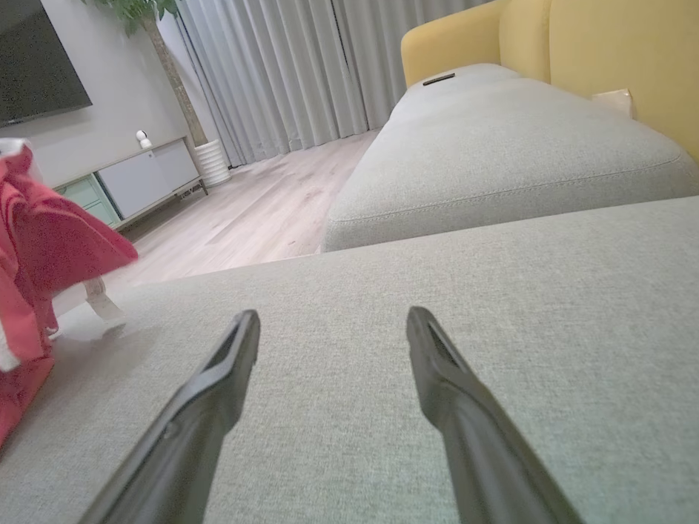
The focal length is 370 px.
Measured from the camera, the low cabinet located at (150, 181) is 250.5 cm away.
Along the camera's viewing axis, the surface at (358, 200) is 64.6 cm out.
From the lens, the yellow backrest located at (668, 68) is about 59.7 cm away.
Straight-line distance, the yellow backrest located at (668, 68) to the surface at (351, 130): 327.1 cm.
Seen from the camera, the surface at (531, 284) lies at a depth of 24.9 cm.
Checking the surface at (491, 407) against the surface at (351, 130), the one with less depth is the surface at (491, 407).
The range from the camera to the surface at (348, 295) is 30.1 cm.
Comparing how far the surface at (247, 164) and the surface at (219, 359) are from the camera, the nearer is the surface at (219, 359).
